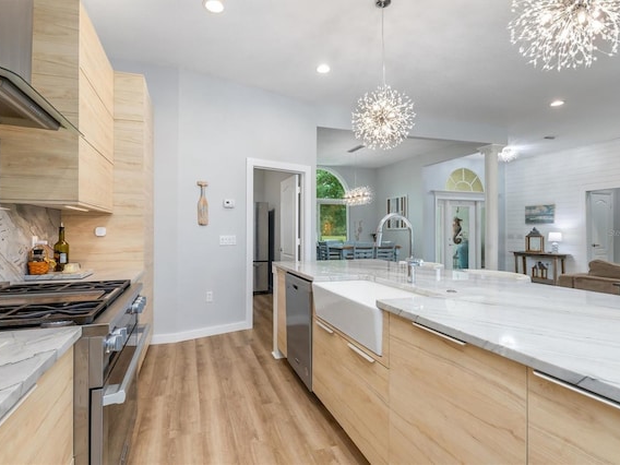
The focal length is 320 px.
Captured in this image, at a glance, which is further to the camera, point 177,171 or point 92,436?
point 177,171

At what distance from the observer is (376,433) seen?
1448 mm

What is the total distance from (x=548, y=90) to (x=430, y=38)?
7.31 ft

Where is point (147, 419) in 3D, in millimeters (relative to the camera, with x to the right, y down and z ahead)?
(-1022, 1176, 1957)

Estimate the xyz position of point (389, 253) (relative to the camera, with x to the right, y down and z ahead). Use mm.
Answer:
(1678, 455, 6877)

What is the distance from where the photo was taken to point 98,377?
1.04m

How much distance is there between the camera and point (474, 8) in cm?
265

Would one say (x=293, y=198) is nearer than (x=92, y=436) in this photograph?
No

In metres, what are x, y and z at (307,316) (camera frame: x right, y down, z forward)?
(-0.02, 0.59, 2.23)

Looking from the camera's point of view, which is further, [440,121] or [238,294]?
[440,121]

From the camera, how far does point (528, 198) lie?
26.5 ft

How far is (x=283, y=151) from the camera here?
418 centimetres

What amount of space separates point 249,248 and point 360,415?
2.59 metres

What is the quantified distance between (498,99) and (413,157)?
10.8ft

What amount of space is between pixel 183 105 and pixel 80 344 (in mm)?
3127

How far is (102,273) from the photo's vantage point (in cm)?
227

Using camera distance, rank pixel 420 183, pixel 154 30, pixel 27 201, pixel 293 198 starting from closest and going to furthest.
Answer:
1. pixel 27 201
2. pixel 154 30
3. pixel 293 198
4. pixel 420 183

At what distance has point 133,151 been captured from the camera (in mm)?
2647

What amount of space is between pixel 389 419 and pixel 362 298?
57 cm

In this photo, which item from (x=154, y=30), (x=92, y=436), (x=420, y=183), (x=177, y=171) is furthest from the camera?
(x=420, y=183)

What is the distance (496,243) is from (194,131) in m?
5.11

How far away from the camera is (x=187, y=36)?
290 centimetres

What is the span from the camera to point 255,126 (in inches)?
156
